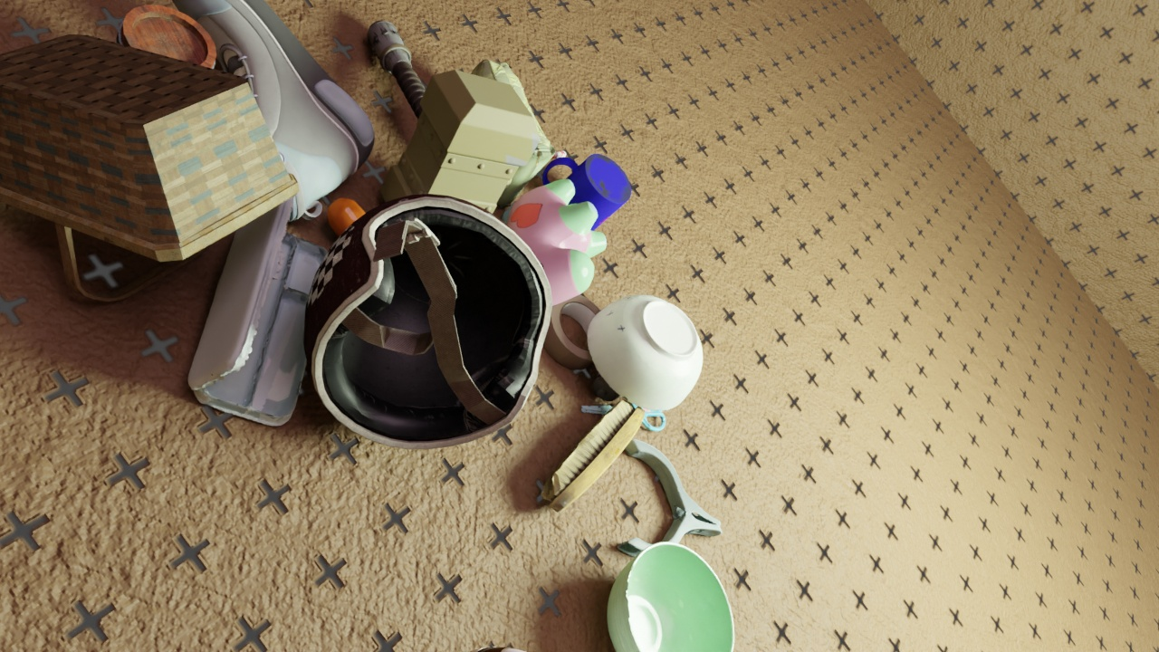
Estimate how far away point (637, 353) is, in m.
0.99
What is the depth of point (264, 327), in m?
0.72
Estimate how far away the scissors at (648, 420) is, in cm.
104.6
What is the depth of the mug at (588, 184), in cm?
113.6
